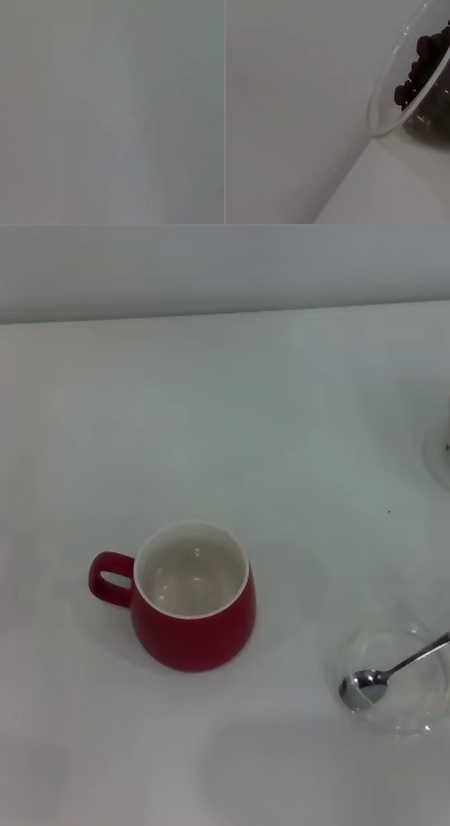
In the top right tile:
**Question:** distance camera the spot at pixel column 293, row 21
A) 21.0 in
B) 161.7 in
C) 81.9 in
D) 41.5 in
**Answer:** A

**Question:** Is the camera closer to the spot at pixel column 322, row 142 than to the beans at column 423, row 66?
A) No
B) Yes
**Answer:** A

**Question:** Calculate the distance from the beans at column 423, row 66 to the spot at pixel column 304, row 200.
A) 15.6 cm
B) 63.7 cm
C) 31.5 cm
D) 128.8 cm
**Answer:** C

